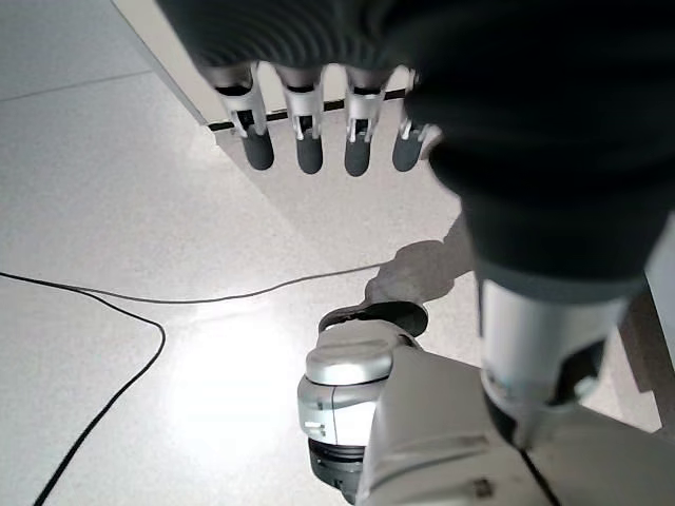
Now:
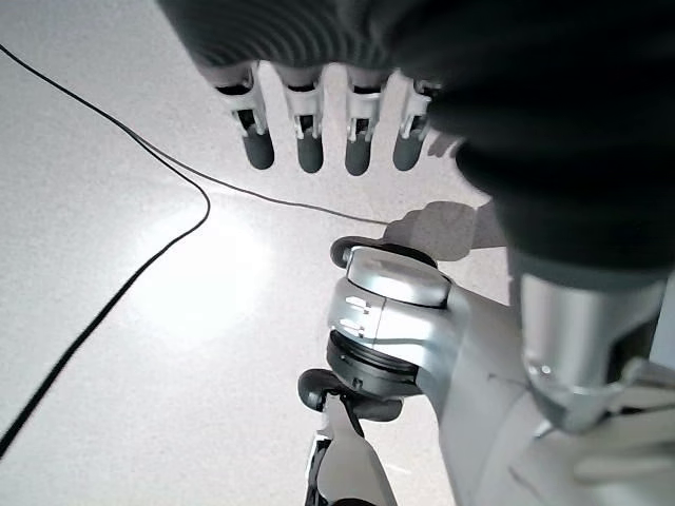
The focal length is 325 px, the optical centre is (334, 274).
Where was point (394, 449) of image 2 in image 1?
out of view
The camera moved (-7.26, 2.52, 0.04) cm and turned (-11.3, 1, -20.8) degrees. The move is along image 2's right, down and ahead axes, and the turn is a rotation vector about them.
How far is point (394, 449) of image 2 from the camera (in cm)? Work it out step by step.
Same point in image 1: out of view, so can't triangulate
Depth ≈ 65.6 cm
